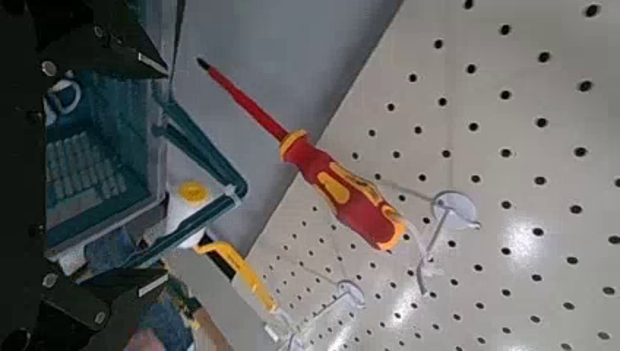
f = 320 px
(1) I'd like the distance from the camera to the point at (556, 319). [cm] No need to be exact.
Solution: About 25 centimetres
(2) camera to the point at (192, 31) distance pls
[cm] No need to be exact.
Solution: About 40 centimetres
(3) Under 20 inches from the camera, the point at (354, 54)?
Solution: Yes
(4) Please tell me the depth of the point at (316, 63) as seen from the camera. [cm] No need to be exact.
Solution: About 32 centimetres
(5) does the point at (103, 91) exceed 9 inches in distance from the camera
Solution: Yes
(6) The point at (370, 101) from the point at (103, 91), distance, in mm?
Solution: About 297 millimetres
